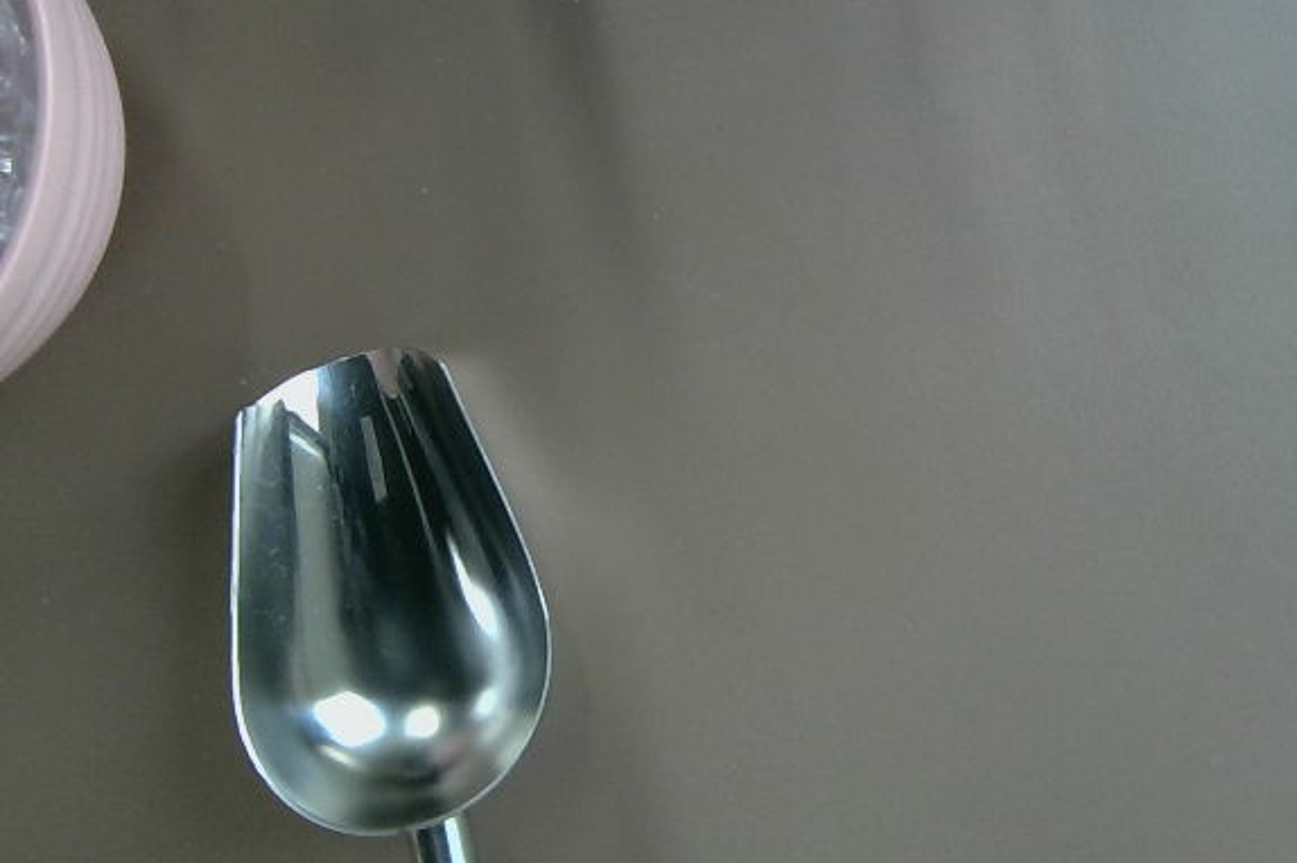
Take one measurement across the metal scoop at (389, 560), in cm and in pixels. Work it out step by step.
True size ≈ 14.7 cm
Edge pixels: (389, 351), (389, 832)
Size in pixels = 832 - 351 = 481 px
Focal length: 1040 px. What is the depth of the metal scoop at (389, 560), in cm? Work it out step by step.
Depth = focal length × true size / size in pixels = 1040 × 14.7 / 481 = 31.8 cm
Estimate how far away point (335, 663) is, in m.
0.324
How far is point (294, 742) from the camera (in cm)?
31.4
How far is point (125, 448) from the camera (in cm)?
35.5
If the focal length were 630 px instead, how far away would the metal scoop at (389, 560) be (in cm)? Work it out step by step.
Depth = focal length × true size / size in pixels = 630 × 14.7 / 481 = 19.3 cm
